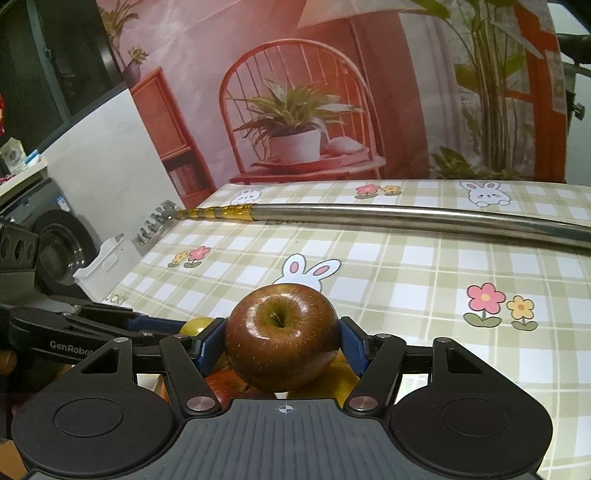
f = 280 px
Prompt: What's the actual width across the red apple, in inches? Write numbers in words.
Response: two inches

